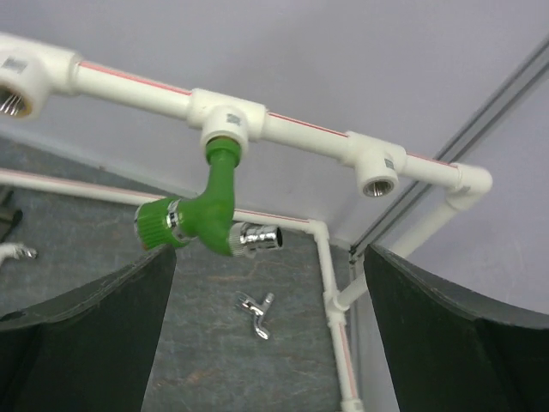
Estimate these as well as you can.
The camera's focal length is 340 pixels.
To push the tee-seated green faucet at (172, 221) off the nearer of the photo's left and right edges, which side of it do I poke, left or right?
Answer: Right.
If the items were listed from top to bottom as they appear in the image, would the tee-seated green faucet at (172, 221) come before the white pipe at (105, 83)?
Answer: No.
